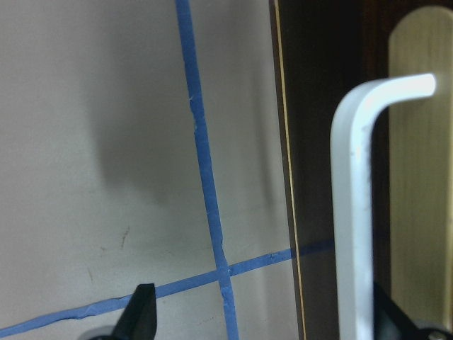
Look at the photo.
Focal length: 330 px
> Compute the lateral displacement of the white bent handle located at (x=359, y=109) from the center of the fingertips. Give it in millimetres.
Looks like 36 millimeters to the right.
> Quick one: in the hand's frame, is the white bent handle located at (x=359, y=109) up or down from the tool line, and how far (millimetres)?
Jog 84 millimeters up.
